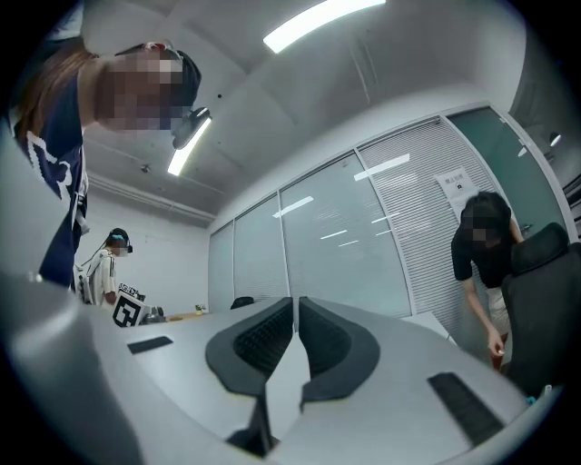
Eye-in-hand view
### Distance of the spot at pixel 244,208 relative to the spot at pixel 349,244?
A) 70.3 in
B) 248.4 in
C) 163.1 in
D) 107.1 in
A

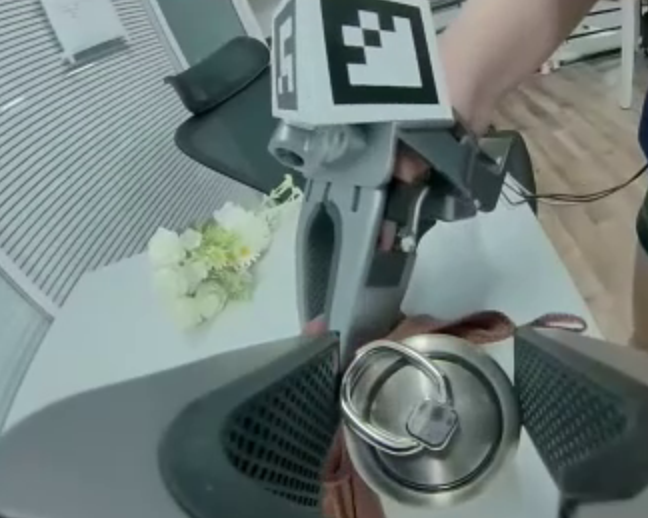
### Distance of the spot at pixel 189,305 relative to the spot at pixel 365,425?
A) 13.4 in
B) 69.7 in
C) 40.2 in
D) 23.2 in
A

